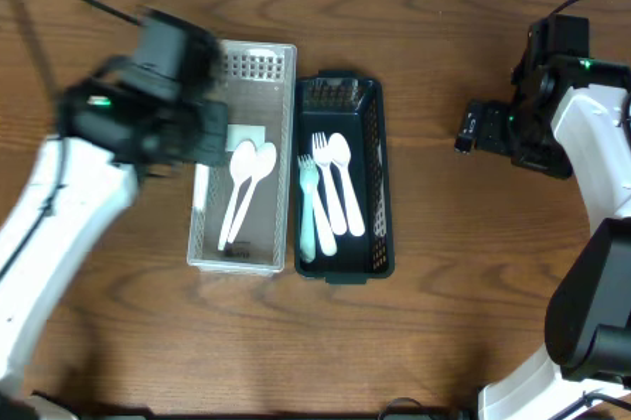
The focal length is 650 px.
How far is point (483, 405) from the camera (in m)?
0.679
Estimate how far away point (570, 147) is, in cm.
58.3
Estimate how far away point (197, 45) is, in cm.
55.0
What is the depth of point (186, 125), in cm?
59.9
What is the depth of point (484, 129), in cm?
79.0
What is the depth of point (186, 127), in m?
0.599
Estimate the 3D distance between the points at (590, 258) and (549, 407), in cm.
17.7
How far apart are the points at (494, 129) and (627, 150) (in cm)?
26.9
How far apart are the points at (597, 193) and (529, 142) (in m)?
0.225
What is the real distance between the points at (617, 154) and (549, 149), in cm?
26.5
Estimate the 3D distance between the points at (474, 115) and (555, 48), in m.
0.155
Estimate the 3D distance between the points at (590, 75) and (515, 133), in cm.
14.5
